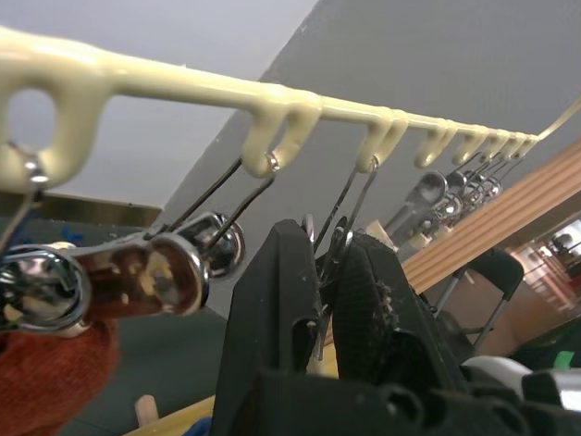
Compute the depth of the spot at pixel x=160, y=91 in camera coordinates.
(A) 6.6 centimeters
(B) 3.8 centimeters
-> A
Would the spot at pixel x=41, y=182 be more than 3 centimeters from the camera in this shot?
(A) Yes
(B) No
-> A
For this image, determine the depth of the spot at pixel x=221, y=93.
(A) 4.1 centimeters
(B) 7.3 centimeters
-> B
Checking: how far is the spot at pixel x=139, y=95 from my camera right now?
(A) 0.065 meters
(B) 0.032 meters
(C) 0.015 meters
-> A
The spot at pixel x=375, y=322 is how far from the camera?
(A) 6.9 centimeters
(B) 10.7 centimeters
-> A
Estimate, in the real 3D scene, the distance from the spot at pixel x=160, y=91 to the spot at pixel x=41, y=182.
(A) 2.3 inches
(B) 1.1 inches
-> B
